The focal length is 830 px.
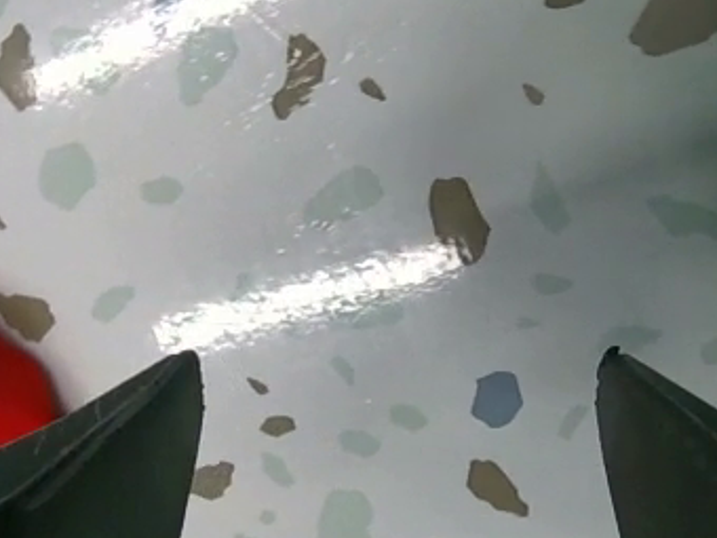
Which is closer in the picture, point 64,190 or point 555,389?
point 555,389

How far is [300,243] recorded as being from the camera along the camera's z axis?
0.650ft

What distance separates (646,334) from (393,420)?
67 millimetres

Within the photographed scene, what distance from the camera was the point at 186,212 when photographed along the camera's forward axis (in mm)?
205

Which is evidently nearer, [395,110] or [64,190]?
[395,110]

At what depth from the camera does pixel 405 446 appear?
0.691 feet

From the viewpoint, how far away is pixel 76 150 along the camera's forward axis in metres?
0.209

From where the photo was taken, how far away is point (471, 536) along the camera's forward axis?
0.705 feet

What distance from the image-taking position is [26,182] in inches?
8.54

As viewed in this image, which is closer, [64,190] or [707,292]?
[707,292]

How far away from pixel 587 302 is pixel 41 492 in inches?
4.98

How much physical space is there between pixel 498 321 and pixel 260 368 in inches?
2.54

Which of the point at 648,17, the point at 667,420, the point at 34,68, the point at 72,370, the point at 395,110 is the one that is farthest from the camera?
the point at 72,370

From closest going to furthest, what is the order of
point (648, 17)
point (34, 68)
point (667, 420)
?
point (667, 420) → point (648, 17) → point (34, 68)

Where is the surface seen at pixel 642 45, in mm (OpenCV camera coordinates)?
(55, -43, 158)

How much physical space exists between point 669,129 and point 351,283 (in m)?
0.079

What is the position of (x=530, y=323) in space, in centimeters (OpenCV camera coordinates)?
(3.9, 1.2, 18.7)

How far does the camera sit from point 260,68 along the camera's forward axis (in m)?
0.185

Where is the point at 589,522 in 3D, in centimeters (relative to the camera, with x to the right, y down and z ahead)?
(5.7, 6.3, 20.2)

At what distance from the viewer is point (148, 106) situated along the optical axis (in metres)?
0.197

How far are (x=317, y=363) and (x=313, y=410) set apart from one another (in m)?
0.014

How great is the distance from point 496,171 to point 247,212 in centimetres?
6.1

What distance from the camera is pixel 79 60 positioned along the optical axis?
0.199 metres
